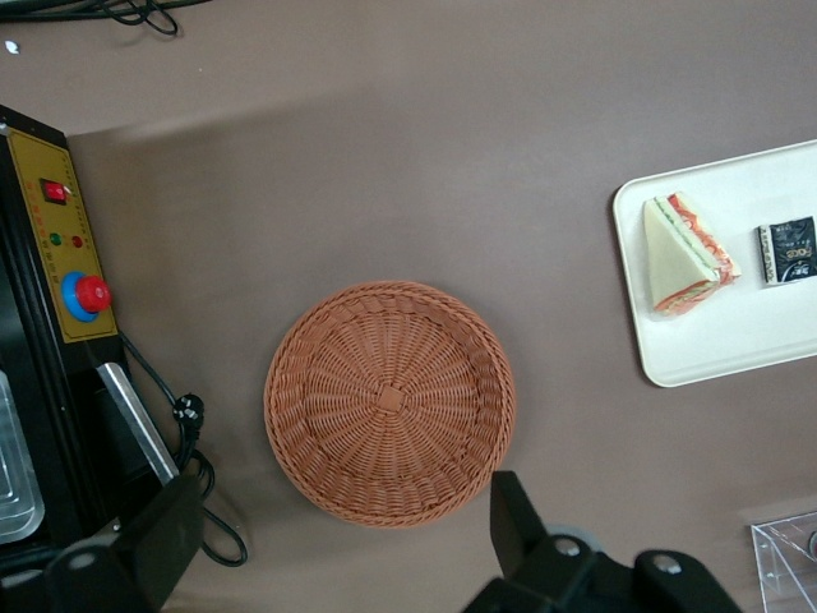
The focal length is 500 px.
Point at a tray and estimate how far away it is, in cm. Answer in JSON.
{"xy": [728, 346], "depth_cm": 62.8}
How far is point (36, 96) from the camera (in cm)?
60.4
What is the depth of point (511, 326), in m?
0.625
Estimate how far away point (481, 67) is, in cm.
60.6
